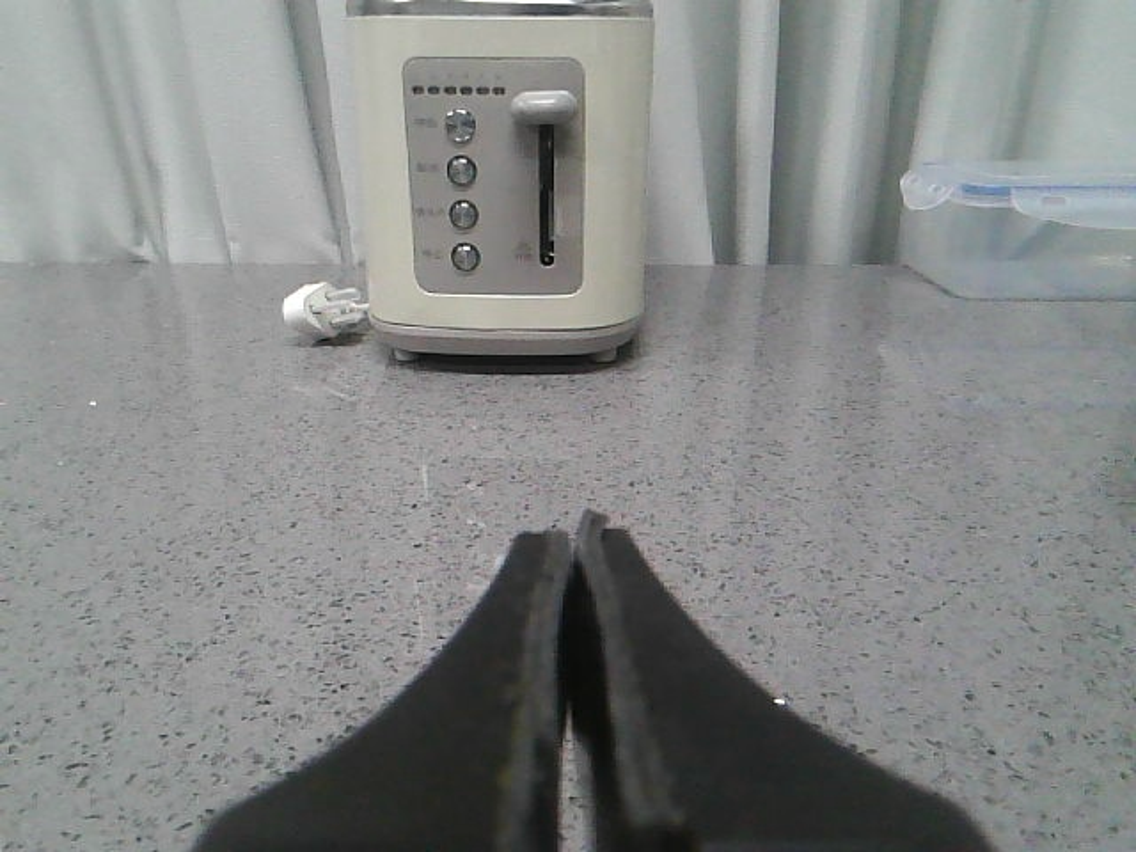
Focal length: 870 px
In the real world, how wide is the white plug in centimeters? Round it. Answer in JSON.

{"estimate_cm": 4}

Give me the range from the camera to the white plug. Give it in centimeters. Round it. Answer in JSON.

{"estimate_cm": 49}

